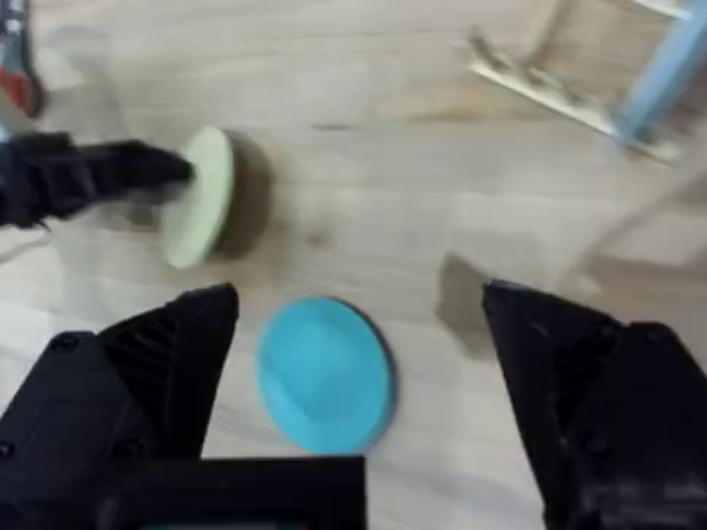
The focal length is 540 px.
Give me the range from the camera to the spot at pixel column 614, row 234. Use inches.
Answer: ~12.3 inches
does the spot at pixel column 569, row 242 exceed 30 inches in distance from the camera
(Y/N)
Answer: N
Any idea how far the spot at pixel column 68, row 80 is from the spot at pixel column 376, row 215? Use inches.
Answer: ~14.6 inches
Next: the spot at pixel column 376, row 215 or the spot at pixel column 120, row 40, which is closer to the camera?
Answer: the spot at pixel column 376, row 215
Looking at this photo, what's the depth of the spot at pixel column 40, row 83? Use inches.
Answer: ~22.0 inches
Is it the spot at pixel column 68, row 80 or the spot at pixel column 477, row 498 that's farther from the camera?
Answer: the spot at pixel column 68, row 80
